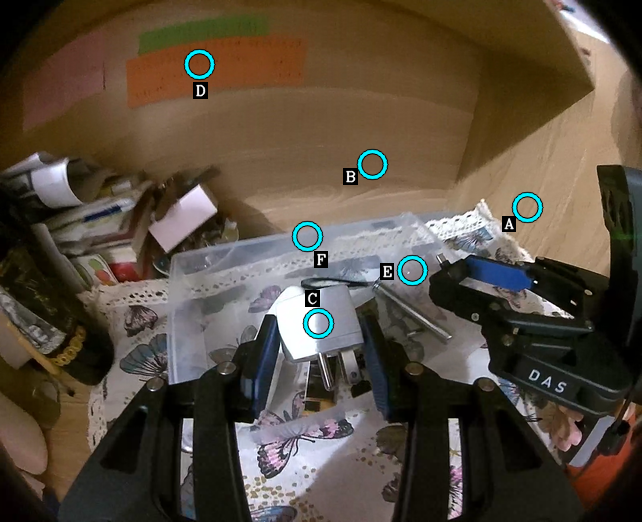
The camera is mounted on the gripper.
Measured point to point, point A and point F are 35cm apart.
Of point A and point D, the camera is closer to point D.
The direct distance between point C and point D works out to 27cm.
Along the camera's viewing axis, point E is 31cm out.
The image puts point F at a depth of 24cm.
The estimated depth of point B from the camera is 34cm.
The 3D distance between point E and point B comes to 17cm.
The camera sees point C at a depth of 10cm.
